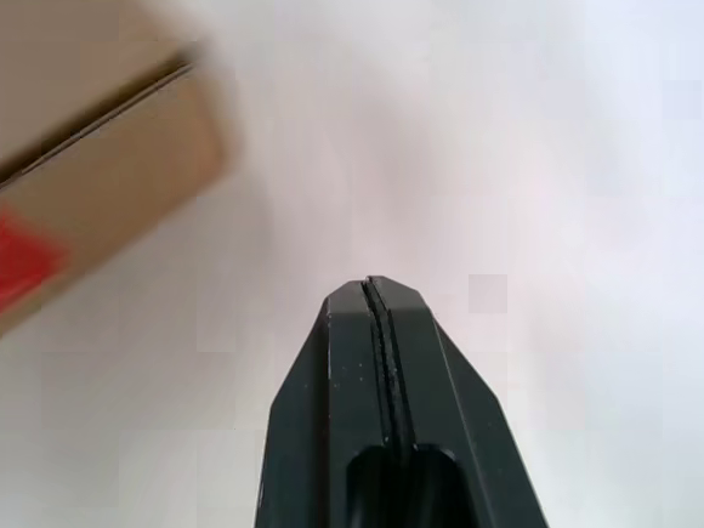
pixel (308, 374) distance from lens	7 centimetres
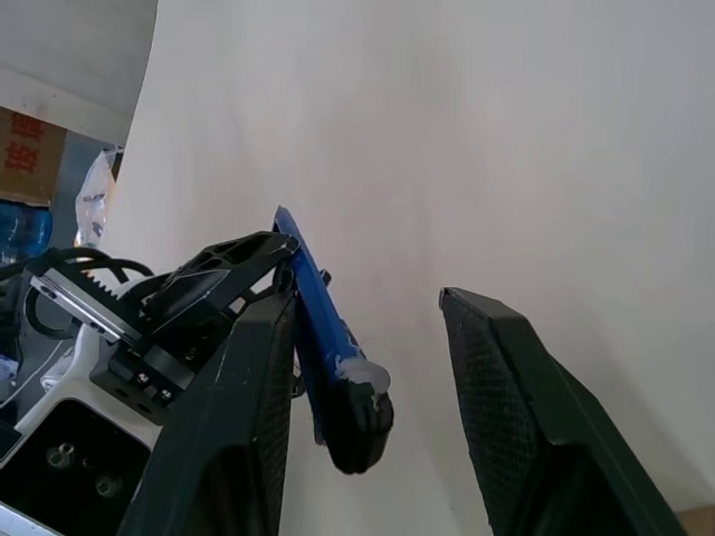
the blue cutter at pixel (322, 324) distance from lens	10 centimetres
